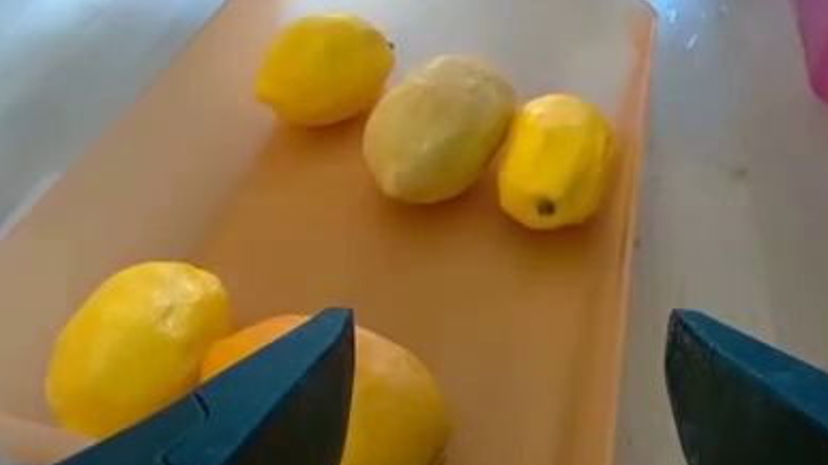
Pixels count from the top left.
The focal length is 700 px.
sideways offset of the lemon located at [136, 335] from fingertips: left by 4 in
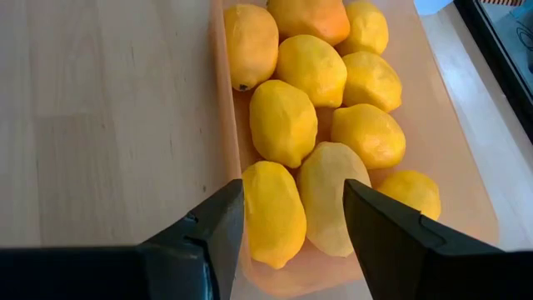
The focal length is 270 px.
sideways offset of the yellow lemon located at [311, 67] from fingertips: right by 1 in
